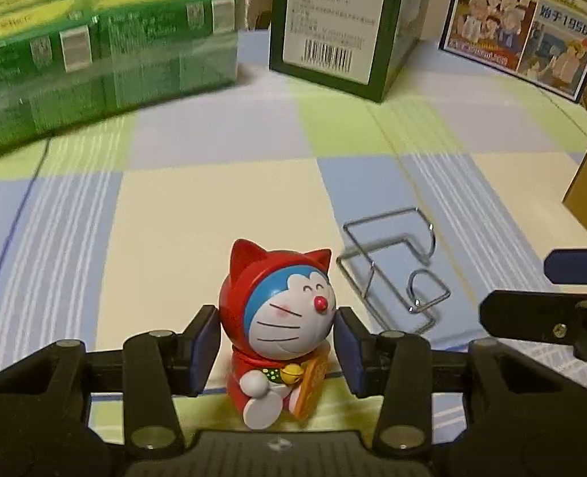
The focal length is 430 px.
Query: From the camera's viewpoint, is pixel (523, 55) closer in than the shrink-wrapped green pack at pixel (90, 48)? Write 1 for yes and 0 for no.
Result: 0
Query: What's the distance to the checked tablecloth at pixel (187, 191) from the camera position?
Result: about 0.286 m
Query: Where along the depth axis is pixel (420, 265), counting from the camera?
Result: about 0.263 m
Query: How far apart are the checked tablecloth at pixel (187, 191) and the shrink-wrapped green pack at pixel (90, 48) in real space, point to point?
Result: about 0.141 m
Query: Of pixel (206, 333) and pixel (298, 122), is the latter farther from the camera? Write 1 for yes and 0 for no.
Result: 1
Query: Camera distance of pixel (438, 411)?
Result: about 0.193 m
